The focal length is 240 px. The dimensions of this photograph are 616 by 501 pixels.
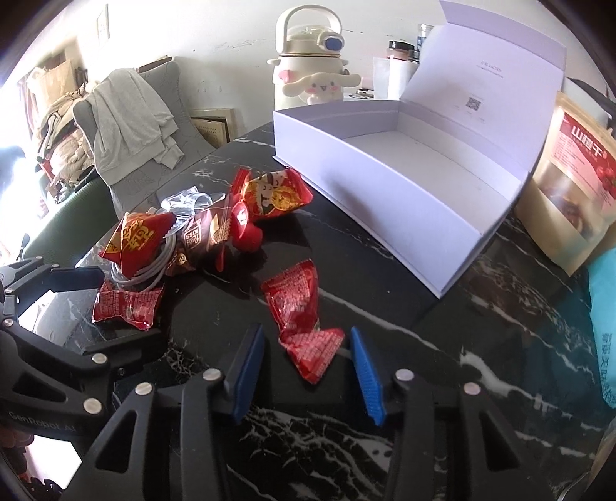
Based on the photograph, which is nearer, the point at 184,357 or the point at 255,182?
the point at 184,357

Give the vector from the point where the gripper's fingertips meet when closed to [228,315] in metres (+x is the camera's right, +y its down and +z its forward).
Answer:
(-0.049, -0.007, 0.008)

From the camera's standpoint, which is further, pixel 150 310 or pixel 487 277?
pixel 487 277

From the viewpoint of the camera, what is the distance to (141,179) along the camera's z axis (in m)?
0.620

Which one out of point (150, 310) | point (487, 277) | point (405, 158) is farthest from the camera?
point (405, 158)

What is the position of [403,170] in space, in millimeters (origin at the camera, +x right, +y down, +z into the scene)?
(110, -110, 237)

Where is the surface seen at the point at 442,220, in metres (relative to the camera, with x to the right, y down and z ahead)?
(0.077, -0.026, 0.116)

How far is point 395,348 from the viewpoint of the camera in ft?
0.407

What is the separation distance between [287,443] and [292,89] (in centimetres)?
32.1

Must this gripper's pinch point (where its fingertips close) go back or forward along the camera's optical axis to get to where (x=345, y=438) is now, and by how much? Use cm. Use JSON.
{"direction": "back", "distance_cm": 3.4}

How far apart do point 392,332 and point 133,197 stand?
82.2 centimetres

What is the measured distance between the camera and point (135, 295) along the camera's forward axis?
12.9cm

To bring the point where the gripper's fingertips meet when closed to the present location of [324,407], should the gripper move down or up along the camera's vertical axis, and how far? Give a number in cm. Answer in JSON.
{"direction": "down", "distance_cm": 3.5}

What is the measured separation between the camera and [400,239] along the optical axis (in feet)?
0.502

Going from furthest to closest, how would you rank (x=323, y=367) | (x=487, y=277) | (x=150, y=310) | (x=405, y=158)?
(x=405, y=158) → (x=487, y=277) → (x=150, y=310) → (x=323, y=367)

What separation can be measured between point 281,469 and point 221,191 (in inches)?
9.02

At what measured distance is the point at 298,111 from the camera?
22.0cm

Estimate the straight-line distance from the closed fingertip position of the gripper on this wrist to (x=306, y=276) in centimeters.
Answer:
3.2

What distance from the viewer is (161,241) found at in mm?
138

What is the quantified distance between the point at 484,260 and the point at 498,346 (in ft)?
0.259

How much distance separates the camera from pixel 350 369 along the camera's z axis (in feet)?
0.388

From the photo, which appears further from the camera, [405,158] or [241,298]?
[405,158]

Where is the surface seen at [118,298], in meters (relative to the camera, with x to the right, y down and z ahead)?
(-0.132, 0.023, 0.127)

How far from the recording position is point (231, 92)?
66.7 cm

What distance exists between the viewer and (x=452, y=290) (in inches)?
5.77

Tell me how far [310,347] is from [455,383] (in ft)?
0.301

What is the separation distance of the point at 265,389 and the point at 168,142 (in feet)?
2.901
